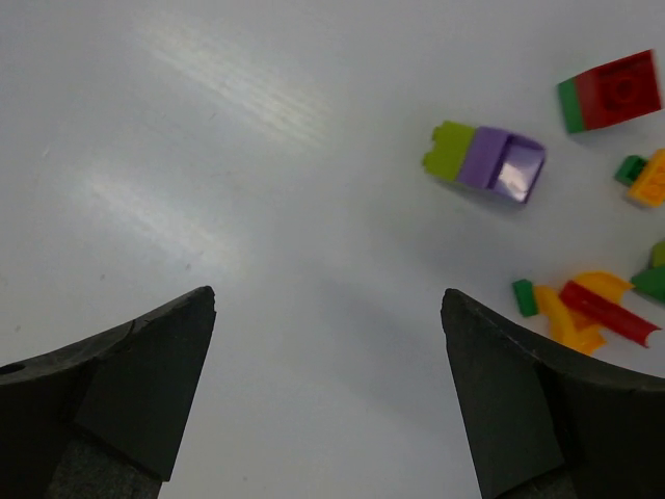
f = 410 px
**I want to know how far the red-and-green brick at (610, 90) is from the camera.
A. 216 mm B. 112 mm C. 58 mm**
A. 216 mm

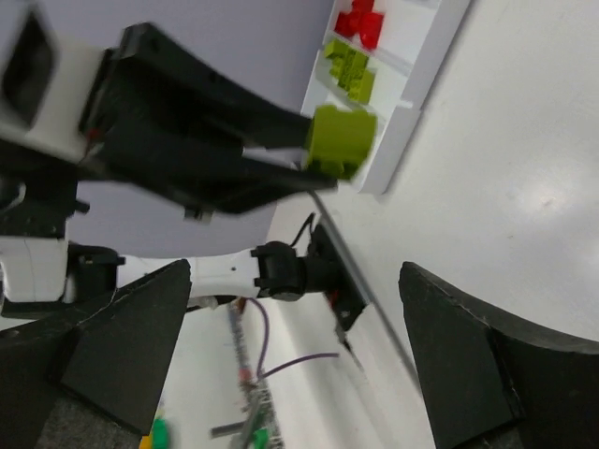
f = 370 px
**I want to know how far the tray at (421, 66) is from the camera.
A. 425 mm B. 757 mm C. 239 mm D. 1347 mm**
A. 425 mm

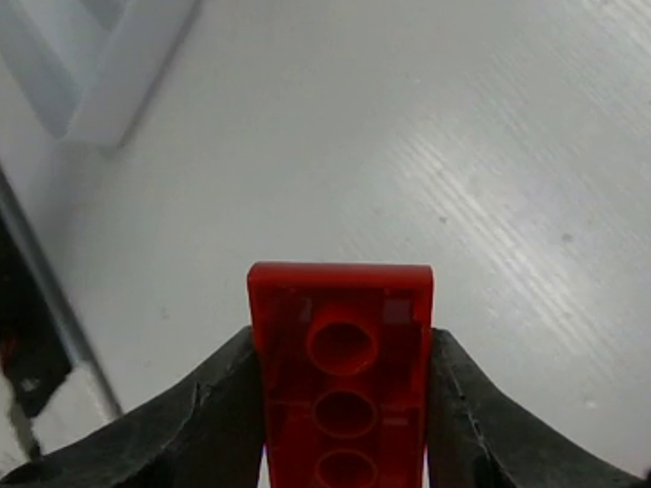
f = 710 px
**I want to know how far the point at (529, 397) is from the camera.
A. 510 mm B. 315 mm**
B. 315 mm

